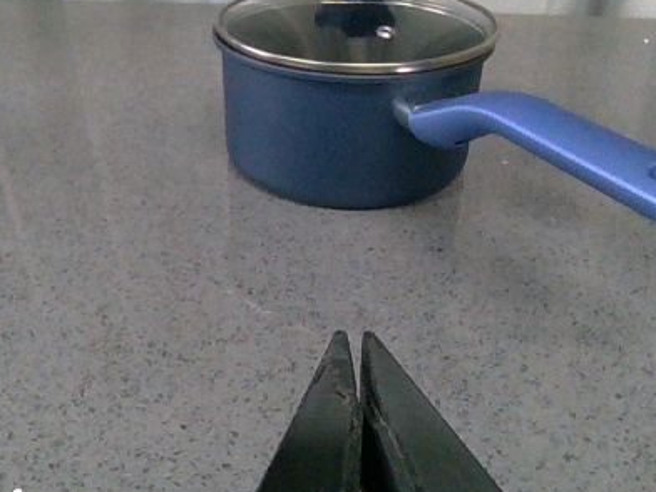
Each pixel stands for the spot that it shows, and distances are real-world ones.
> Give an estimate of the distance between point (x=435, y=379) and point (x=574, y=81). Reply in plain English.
0.400m
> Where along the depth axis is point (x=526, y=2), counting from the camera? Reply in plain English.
Looks like 0.757m.
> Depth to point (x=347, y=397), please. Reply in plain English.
That's 0.085m.
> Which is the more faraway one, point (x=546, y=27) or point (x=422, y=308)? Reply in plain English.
Point (x=546, y=27), it's more distant.
